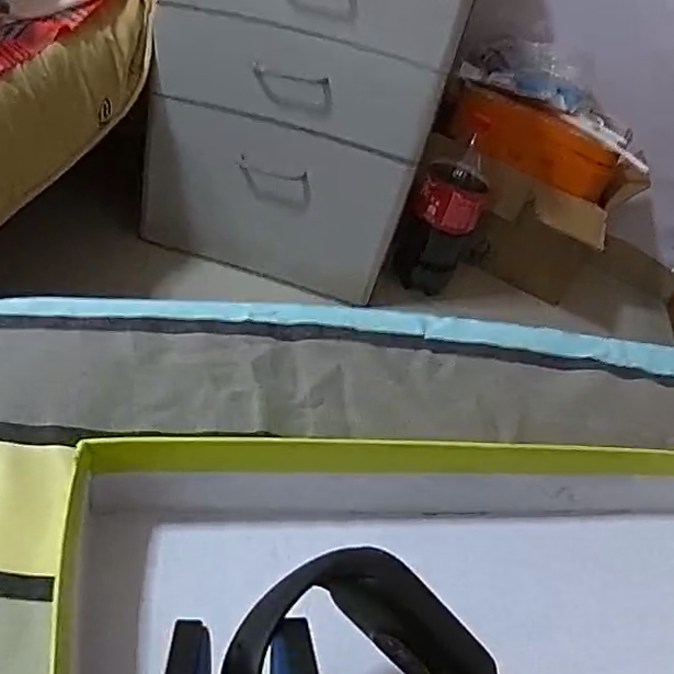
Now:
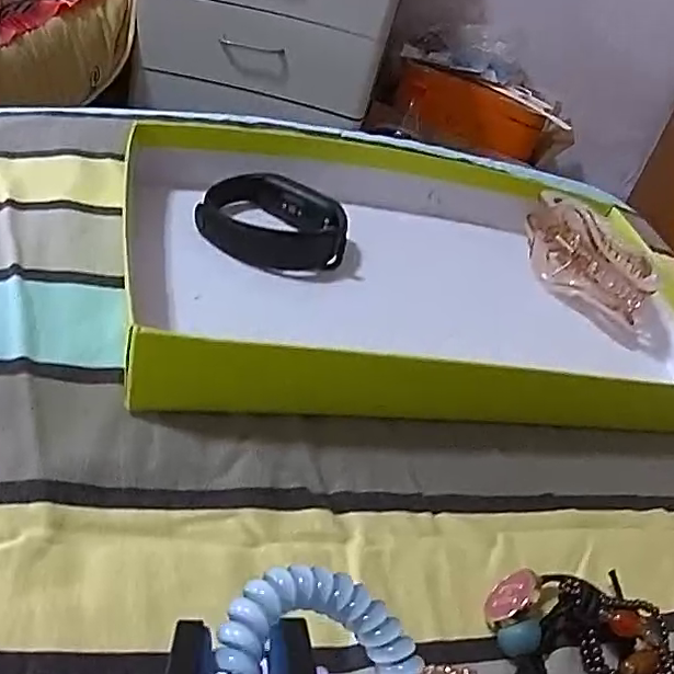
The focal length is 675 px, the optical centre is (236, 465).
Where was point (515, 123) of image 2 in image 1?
[585, 160]
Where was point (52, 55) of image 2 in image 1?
[50, 91]
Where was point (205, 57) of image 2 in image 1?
[235, 86]
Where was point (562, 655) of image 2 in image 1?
out of view
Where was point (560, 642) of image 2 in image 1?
out of view
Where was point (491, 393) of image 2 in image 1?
out of view
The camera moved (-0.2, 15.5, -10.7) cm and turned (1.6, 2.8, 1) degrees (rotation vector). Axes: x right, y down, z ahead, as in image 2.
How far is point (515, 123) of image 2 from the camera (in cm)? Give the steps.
Same point in image 1: (585, 160)
Lens distortion: too large to triangulate
Depth by eye ~ 105.7 cm
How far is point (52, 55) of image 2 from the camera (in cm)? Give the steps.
Same point in image 1: (50, 91)
Lens distortion: too large to triangulate
Depth by eye ~ 77.3 cm
